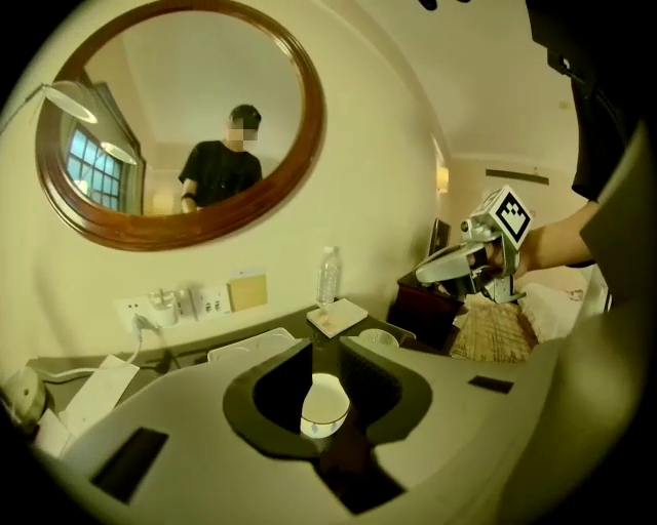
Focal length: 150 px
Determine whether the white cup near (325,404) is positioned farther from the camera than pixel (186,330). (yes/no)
no
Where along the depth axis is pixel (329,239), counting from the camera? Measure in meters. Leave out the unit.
0.558
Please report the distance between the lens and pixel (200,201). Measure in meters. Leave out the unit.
0.269
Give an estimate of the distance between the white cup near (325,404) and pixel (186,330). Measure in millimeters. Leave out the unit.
369
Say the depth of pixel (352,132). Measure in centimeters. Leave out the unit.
51.9
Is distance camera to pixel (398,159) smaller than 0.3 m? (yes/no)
no
